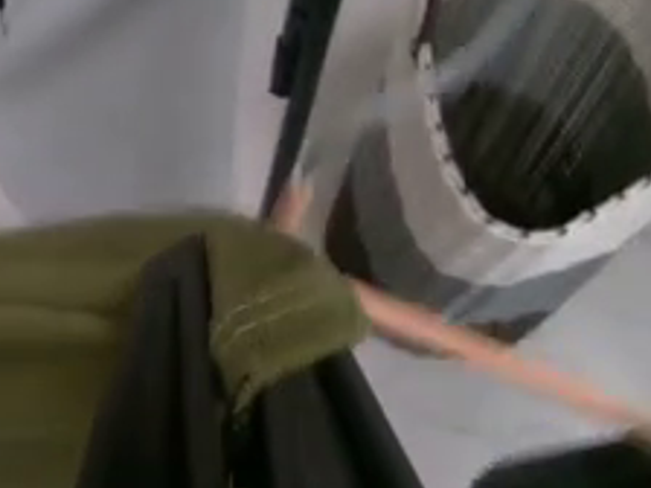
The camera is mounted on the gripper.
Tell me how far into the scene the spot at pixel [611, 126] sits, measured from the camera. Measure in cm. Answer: 128.8
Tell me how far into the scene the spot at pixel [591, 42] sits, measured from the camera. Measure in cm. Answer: 130.2
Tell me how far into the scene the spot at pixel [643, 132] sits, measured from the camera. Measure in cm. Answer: 120.3
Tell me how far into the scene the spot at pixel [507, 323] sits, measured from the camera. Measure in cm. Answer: 118.7
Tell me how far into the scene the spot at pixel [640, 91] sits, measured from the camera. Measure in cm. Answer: 123.0
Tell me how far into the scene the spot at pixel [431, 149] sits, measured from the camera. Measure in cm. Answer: 92.9
